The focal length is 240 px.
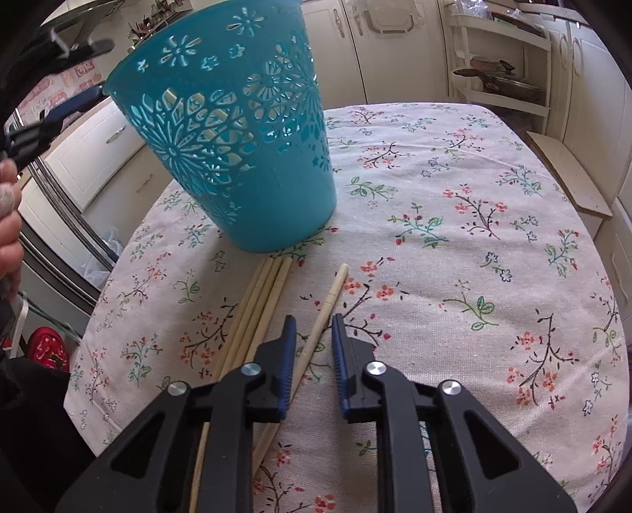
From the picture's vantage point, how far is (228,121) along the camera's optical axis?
0.092 m

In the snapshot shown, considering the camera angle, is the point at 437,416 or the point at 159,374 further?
the point at 159,374

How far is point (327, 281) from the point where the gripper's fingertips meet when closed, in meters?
0.033

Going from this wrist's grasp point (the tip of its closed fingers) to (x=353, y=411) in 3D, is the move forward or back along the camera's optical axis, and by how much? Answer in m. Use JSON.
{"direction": "back", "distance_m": 0.063}

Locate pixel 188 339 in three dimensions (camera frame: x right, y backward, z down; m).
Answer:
(-0.088, -0.146, 0.052)

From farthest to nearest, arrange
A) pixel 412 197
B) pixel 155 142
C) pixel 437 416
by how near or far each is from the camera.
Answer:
pixel 412 197, pixel 155 142, pixel 437 416

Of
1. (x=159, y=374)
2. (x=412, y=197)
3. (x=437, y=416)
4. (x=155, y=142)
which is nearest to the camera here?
(x=437, y=416)

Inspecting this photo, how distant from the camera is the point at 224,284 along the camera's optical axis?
16.8cm

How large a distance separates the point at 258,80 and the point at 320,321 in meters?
0.127

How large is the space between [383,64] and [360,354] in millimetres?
1054

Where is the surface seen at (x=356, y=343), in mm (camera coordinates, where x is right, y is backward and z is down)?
(17, -98, 33)

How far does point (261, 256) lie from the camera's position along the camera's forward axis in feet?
0.577

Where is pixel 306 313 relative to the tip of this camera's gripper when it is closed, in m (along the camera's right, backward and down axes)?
(-0.007, -0.009, -0.008)

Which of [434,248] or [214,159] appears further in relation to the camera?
[434,248]

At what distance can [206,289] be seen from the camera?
170mm

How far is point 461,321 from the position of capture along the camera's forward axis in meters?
0.108

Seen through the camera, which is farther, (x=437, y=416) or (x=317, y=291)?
(x=317, y=291)

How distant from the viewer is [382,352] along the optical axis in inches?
4.45

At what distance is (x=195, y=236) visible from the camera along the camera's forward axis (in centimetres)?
21.5

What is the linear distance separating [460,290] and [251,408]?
4.69 inches

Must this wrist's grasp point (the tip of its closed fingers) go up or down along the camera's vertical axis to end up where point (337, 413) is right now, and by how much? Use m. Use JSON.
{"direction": "down", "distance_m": 0.034}

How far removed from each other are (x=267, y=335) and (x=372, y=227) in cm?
9.9

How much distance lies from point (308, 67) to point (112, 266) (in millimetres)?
722

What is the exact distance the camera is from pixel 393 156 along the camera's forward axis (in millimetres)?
208

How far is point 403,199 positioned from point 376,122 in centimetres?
15.9

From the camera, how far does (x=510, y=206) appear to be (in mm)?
139

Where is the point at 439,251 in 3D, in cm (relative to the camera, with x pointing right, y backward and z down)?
(7.7, -13.8, -0.8)
